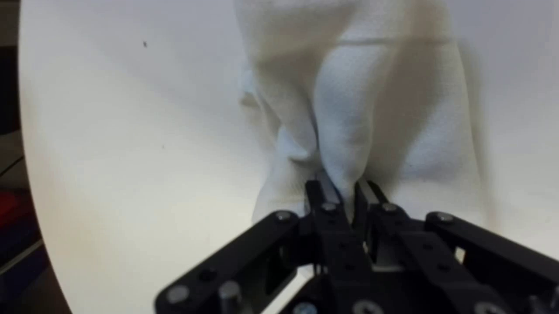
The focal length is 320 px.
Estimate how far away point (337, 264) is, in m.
0.090
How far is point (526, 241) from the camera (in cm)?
18.7
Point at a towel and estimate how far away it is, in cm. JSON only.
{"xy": [354, 101], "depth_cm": 14.7}
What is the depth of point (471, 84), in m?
0.160
